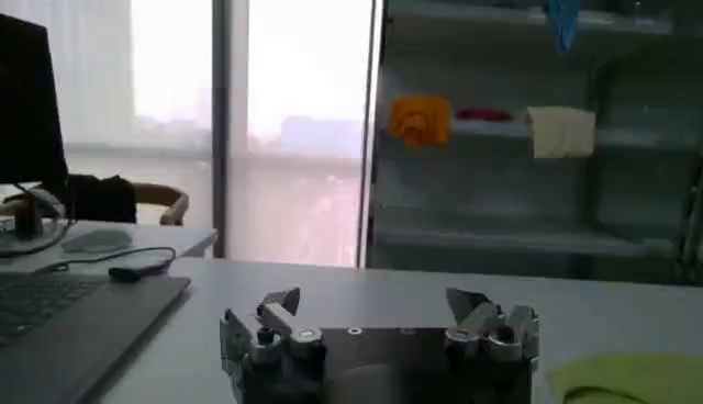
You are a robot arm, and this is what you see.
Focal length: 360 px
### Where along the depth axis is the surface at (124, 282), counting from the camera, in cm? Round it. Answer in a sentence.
The z-distance from the camera to the surface at (124, 282) is 47 cm.

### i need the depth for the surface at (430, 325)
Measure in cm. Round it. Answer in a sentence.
Relative to the camera, the surface at (430, 325) sits at a depth of 44 cm.

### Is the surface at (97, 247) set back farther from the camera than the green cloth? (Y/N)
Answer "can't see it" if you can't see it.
Y

